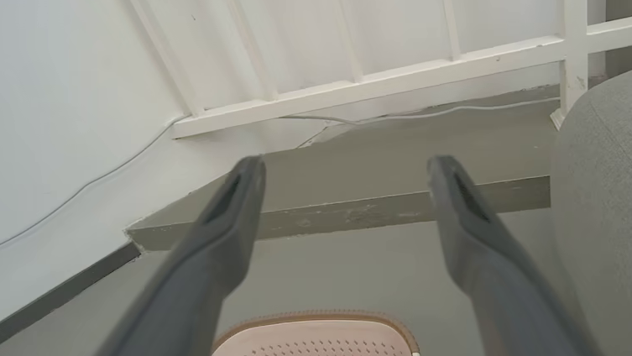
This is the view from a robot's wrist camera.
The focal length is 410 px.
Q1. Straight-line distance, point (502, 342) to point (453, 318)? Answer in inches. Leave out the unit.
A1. 23.3

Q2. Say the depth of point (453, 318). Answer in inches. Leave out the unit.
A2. 24.0

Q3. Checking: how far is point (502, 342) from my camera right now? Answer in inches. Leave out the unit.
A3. 2.7

